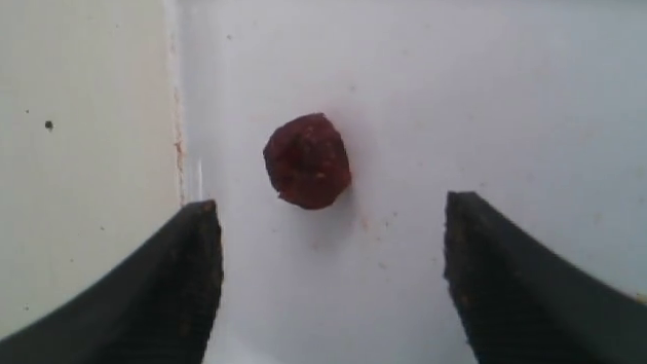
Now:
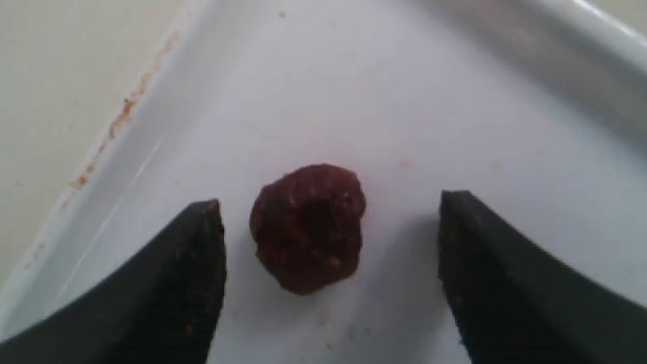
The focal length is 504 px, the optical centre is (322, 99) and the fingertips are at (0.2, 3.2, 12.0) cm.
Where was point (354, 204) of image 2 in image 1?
[321, 132]
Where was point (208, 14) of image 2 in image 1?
[184, 65]
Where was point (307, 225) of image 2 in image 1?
[295, 162]
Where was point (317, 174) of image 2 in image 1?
[287, 127]
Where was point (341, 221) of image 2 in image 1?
[309, 148]
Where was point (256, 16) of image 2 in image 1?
[214, 49]
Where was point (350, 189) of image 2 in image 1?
[314, 125]
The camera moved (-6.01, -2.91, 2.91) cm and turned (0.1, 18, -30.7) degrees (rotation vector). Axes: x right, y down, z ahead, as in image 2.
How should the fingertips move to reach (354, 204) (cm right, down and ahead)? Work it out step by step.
Same point in image 1: (321, 132)
Lens distortion: small
Without the rotation = (321, 132) rotated by (-0.1, -18, 30.7) degrees = (147, 86)
Disparity in x = 147 - 354 = -207 px
Pixels from centre = 147 - 322 = -175 px
Depth = (focal length · move right - pixels from centre · move ahead) / disparity = (504 · (-6.01) - (-175) · 2.91) / (-207) = (-3029.04 - (-509.25)) / (-207) = -2519.79 / (-207) = 12.2 cm
Right of the camera = (x - centre x) · depth / focal length = (354 - 322) · 12.2 / 504 = 0.8 cm
Down from the camera = (y - centre y) · depth / focal length = (204 - 99) · 12.2 / 504 = 2.5 cm
From the fingertips = (right, down, depth) - fingertips = (0.8, 2.5, 12.2) - (0.2, 3.2, 12.0) = (0.6, -0.7, 0.2) cm
Between the fingers? yes
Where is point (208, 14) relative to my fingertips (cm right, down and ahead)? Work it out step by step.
Same point in image 1: (184, 65)
Lens distortion: small
Without the rotation = (184, 65) rotated by (-0.1, -18, 30.7) degrees = (44, -59)
Disparity in x = 44 - 208 = -164 px
Pixels from centre = 44 - 322 = -278 px
Depth = (focal length · move right - pixels from centre · move ahead) / disparity = (504 · (-6.01) - (-278) · 2.91) / (-164) = (-3029.04 - (-808.98)) / (-164) = -2220.06 / (-164) = 13.5 cm
Right of the camera = (x - centre x) · depth / focal length = (208 - 322) · 13.5 / 504 = -3.1 cm
Down from the camera = (y - centre y) · depth / focal length = (14 - 99) · 13.5 / 504 = -2.3 cm
From the fingertips = (right, down, depth) - fingertips = (-3.1, -2.3, 13.5) - (0.2, 3.2, 12.0) = (-3.3, -5.5, 1.5) cm
Between the fingers? no
